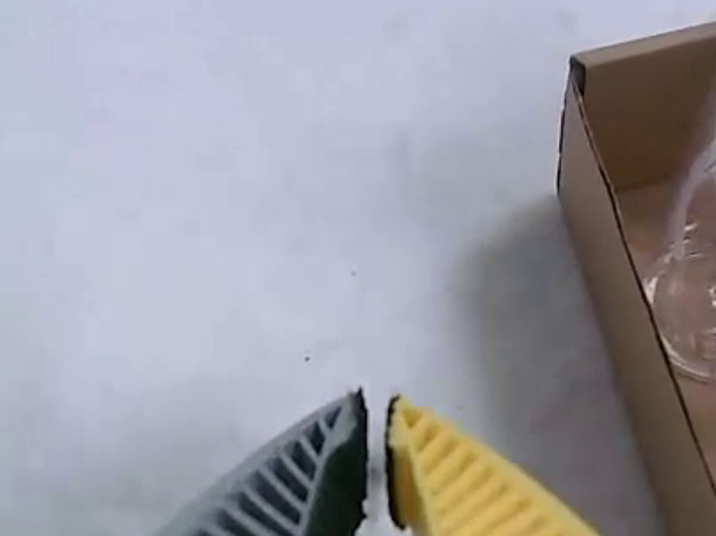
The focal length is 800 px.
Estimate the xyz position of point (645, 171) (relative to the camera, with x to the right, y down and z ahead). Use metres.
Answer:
(0.073, -0.025, 0.200)

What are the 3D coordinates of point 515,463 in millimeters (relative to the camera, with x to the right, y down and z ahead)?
(36, 45, 179)

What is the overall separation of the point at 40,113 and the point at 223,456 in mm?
123

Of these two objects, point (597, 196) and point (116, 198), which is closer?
point (597, 196)

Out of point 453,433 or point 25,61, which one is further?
point 25,61

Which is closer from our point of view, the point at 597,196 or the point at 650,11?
the point at 597,196

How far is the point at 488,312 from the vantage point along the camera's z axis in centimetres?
19.7

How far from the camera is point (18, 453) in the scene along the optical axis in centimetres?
19.8

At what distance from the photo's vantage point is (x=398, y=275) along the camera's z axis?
0.206m

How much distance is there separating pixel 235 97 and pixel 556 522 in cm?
17.5

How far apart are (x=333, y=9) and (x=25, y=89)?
95 millimetres

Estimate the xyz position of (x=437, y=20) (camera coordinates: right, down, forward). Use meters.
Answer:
(0.024, -0.075, 0.244)

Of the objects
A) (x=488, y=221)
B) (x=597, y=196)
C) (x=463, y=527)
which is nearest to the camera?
(x=463, y=527)

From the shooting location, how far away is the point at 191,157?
0.763 ft

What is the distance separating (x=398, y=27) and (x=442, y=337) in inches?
4.03

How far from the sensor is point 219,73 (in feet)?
0.806

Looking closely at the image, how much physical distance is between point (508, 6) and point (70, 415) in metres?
0.168

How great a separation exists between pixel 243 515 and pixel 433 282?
0.112m

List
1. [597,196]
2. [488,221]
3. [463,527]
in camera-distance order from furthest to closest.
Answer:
[488,221], [597,196], [463,527]

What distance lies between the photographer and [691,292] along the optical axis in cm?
18.9

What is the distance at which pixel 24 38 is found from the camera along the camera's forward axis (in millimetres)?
263

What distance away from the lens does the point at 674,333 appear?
0.606ft

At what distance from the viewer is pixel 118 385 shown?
0.202 meters
